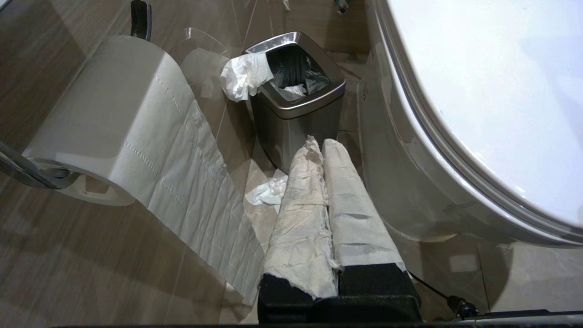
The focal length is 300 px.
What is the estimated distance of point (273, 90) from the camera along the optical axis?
0.628 m

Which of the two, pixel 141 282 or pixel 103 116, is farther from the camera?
pixel 141 282

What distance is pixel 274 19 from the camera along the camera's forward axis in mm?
1058

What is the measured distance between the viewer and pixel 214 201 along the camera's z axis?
314mm

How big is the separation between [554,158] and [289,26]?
3.139 ft

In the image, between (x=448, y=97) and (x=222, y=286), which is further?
(x=222, y=286)

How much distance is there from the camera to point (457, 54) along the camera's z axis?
418 mm

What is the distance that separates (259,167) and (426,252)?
509 mm

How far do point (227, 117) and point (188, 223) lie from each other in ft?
1.387

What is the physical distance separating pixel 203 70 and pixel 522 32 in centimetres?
50.3

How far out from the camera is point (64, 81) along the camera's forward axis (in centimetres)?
22.9

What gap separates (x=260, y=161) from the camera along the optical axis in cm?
90.2

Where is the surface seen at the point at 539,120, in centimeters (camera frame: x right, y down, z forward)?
(31.0, -6.4, 36.0)

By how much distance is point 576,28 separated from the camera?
438mm

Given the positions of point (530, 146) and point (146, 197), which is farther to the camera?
point (530, 146)

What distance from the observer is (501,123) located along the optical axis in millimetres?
359

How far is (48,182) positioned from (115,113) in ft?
0.165

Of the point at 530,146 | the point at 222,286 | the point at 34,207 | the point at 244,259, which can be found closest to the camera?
the point at 34,207

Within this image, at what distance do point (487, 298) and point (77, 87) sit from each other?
2.735 feet

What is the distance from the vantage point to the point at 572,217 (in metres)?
0.303

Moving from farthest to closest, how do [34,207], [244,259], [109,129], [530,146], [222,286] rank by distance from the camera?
[222,286] > [244,259] > [530,146] > [34,207] > [109,129]

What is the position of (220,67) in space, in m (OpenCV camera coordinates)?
(-0.139, -0.205, 0.581)

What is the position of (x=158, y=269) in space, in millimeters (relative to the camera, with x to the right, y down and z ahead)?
(-179, 133, 396)
